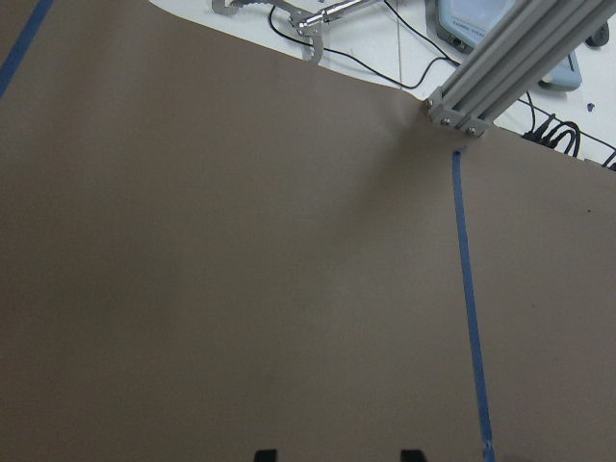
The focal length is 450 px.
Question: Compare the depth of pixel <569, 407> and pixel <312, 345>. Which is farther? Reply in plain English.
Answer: That would be pixel <569, 407>.

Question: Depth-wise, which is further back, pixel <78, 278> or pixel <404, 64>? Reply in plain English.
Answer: Looks like pixel <404, 64>.

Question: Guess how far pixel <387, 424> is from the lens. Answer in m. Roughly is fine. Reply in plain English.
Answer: I'd estimate 0.31 meters.

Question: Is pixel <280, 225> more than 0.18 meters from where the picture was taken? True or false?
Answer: True

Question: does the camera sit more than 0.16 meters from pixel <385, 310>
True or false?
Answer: True

